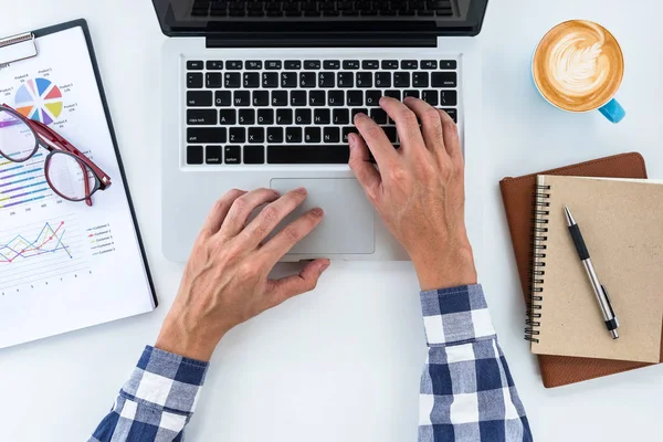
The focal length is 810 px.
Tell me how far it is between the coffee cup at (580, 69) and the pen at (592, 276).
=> Close to 0.208 m.
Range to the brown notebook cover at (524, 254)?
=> Somewhere near 0.840 m.
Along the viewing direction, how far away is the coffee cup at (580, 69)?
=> The coffee cup at (580, 69) sits about 0.813 m away.
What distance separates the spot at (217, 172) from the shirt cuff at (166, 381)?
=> 0.212 m
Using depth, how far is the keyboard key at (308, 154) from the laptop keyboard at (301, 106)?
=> About 0.048 m apart.
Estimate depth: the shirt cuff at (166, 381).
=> It's 0.802 m away.
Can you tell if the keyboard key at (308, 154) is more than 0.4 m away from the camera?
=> yes
